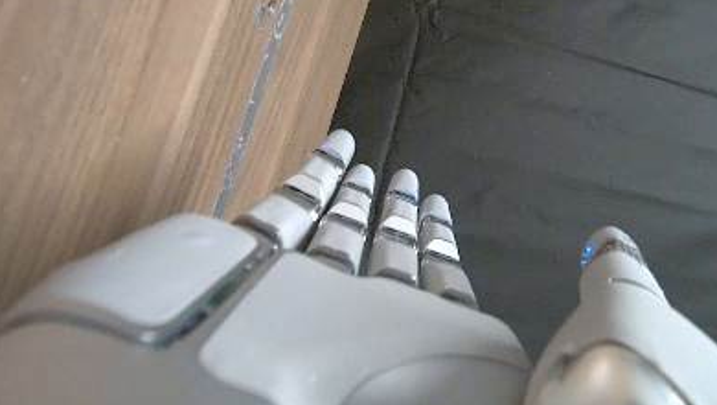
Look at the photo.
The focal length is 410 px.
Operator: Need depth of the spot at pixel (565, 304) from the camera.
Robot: 55.2 cm
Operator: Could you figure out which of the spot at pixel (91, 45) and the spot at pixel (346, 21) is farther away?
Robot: the spot at pixel (346, 21)
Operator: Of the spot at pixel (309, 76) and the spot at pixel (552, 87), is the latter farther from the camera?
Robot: yes
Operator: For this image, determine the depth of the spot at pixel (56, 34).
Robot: 15.2 cm
